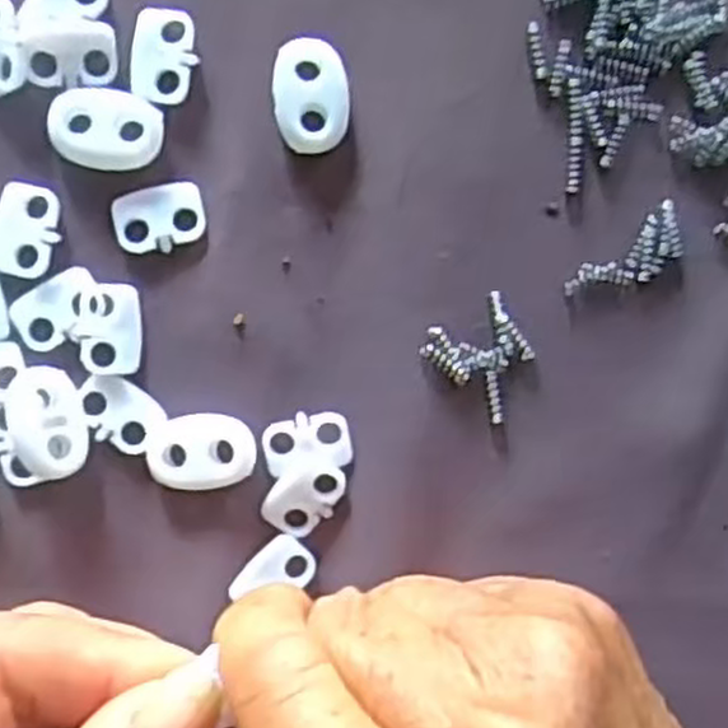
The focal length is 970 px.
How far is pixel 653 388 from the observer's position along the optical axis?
216 millimetres

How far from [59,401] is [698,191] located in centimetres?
14.4

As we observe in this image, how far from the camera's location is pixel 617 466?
21.5cm

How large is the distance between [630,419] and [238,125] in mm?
106

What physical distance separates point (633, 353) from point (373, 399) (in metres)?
0.059

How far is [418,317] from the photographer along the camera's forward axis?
208mm

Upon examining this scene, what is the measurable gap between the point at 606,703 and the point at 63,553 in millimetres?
114

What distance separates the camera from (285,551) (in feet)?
0.678

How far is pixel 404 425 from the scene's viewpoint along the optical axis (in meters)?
0.207

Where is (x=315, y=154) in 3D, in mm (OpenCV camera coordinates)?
(-10, -43, 206)

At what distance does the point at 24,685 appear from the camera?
6.48 inches

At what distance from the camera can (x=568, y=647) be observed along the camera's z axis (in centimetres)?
15.7

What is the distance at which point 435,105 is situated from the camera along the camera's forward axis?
209 mm

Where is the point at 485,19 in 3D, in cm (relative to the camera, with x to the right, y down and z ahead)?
(2.6, -7.2, 20.9)

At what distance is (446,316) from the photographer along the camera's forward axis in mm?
209

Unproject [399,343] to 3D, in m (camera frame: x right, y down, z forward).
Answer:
(0.007, -0.004, 0.208)

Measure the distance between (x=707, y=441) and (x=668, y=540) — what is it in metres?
0.024
